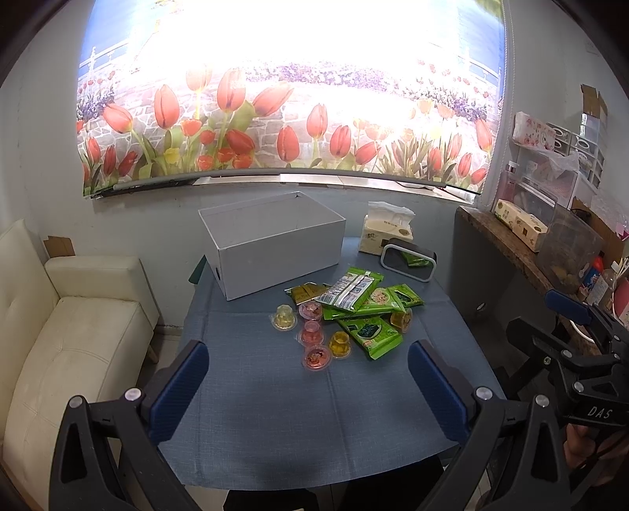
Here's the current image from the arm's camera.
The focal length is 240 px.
[INFO] larger camera distance the white box at column 275, row 252 or the counter at column 275, row 413: the white box
[INFO] the point at column 232, row 103 z-depth: 0.499 m
[INFO] depth to the point at column 343, row 279: 0.465 m
[INFO] 3D distance between the white box at column 275, row 252 and the counter at column 275, row 413: 0.288 m
[INFO] camera depth of the point at column 398, row 288: 0.510 m
[INFO] closest between the point at column 221, row 163 and the point at column 234, row 349: the point at column 234, row 349
[INFO] the point at column 491, row 283 depth estimate: 1.086 m
